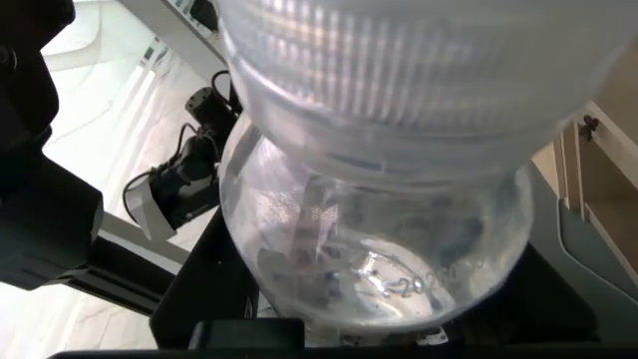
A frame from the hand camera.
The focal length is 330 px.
Next: depth of the point at [545, 189] minus depth of the point at [203, 153]. Measure in millimetres.
=> 554
Between the point at [124, 38] and the point at [572, 265], which is nearer the lens?
=> point at [572, 265]
Camera distance of the point at [544, 217] (millimetres)?
=> 1124
How far from the camera would you say the point at [572, 233] is (millimetres)?
=> 1063
